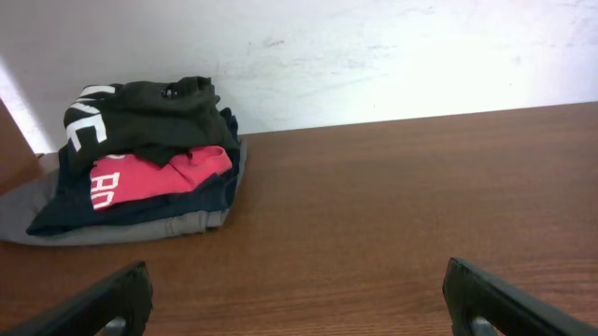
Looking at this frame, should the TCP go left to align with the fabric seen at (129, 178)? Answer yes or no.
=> yes
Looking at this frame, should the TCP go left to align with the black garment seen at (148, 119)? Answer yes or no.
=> yes
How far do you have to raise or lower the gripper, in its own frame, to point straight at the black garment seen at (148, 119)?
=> down: 3.9cm
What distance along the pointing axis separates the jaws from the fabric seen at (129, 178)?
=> approximately 24.5cm
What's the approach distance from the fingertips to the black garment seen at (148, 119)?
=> approximately 29.5cm
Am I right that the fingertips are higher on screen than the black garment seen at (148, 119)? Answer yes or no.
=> no
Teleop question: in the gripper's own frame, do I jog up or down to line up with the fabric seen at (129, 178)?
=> down
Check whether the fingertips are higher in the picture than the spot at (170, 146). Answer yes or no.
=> no
